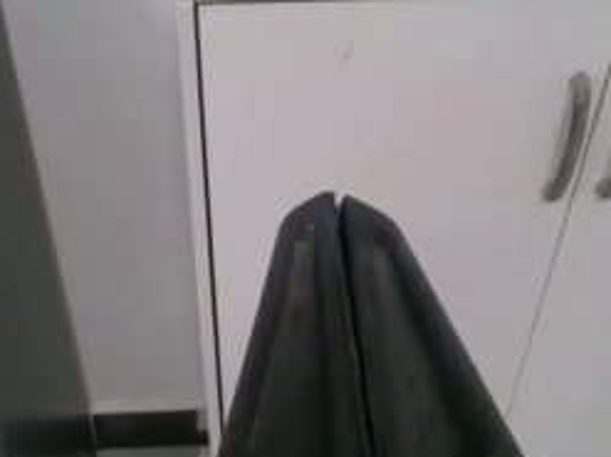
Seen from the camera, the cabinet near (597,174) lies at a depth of 52.5 centimeters.
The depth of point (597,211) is 54.4 centimeters.
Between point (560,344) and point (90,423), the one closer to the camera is point (560,344).
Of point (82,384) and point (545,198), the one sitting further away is point (82,384).
